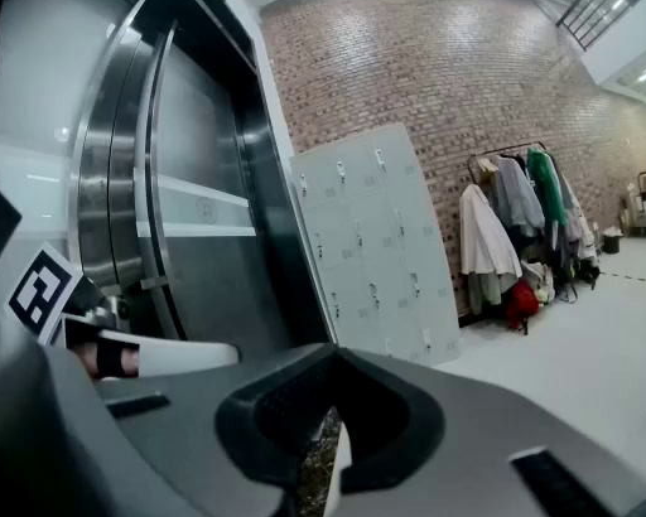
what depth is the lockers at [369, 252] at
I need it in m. ~1.239 meters
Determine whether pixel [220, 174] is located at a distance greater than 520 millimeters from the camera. yes
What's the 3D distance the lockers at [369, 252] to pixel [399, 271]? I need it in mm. ~241 millimeters
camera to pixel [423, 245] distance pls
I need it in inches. ~45.4 inches
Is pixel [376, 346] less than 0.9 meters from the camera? no
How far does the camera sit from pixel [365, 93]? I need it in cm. ~146.4 centimeters
